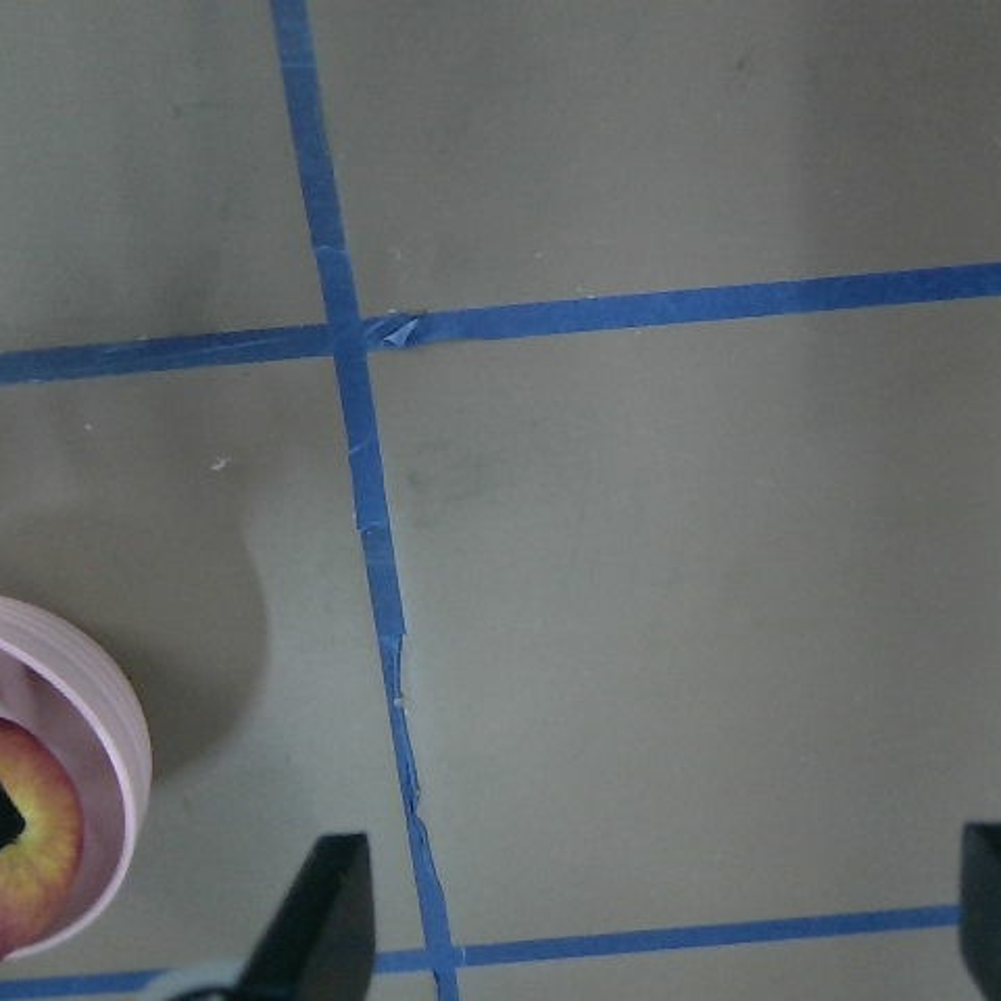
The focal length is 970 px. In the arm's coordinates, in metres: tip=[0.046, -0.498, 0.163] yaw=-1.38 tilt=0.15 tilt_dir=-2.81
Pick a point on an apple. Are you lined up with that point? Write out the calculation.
Apple: at (15, 895)
Spot straight below the gripper: (617, 557)
Gap right in the picture ~ -0.171 m
Gap up in the picture ~ -0.072 m
Picture right, in the arm's axes = (cos(yaw), sin(yaw)) = (cos(-1.38), sin(-1.38)) = (0.190, -0.982)
Picture up, in the arm's axes = (-sin(yaw), cos(yaw)) = (0.982, 0.190)
Move = gap right * picture right + gap up * picture up = -0.171 * (0.190, -0.982) + (-0.072) * (0.982, 0.190) = (-0.103, 0.154) m
Goal = tip + move = (0.046, -0.498) + (-0.103, 0.154) = (-0.057, -0.344) m
Distance to move = sqrt((-0.103)**2 + 0.154**2) = 0.185 m
Lined up (within 0.02 m)? 0.185 >= 0.02, so no
